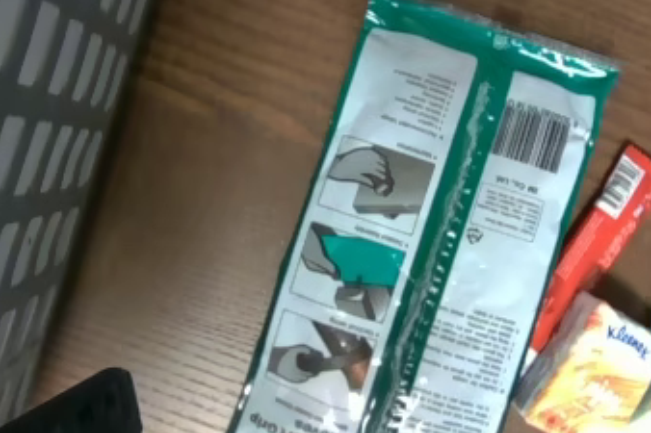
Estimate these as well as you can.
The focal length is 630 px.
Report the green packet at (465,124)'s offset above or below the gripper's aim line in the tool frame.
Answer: 4.5 centimetres down.
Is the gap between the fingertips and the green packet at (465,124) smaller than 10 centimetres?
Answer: No.
